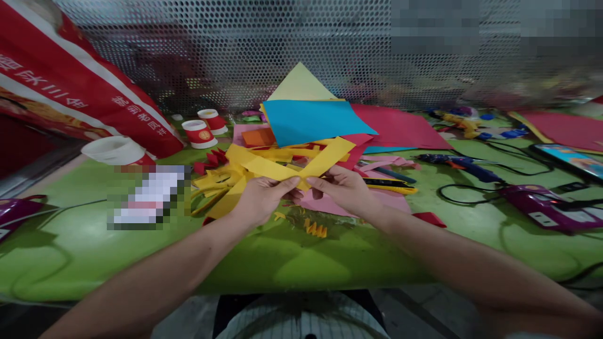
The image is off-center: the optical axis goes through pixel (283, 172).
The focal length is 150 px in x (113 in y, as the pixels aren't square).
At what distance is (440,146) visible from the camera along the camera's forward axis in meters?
0.41

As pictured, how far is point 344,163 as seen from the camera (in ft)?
1.14

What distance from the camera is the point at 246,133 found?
1.390 feet

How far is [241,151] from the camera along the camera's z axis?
297 millimetres

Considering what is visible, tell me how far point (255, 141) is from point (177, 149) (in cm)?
21.1

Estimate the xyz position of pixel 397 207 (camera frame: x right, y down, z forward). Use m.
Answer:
(0.218, 0.088, 0.282)

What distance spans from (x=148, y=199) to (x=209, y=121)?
1.002 feet

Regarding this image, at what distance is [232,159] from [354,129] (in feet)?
1.18

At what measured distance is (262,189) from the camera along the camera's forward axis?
0.20m

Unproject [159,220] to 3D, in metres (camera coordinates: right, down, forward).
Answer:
(-0.249, 0.130, 0.297)

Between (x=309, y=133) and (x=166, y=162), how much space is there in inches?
15.03

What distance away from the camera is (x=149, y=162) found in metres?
0.34

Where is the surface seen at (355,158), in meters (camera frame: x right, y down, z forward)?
(0.177, -0.045, 0.359)

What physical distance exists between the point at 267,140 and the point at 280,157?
0.09 m

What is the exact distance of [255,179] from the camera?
8.17 inches

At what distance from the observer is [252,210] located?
180 millimetres

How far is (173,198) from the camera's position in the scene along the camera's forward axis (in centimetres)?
30.7
